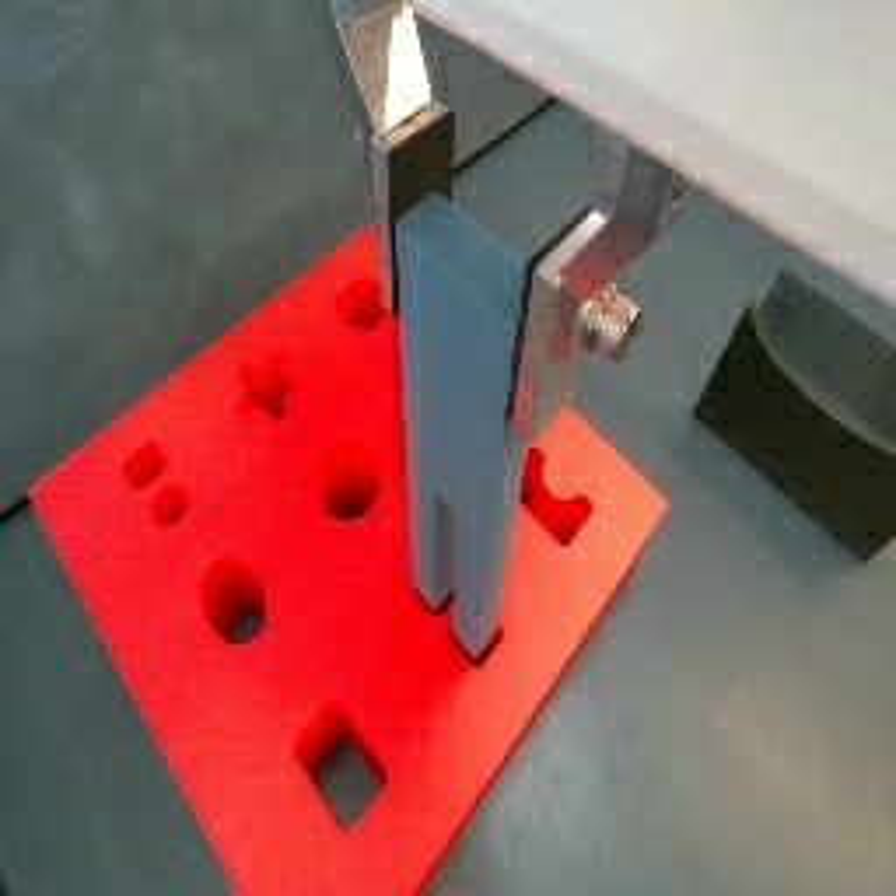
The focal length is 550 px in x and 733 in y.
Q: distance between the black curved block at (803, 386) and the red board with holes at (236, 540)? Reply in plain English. Around 31.6cm, point to point.
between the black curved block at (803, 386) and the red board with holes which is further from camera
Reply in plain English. The farther one is the black curved block.
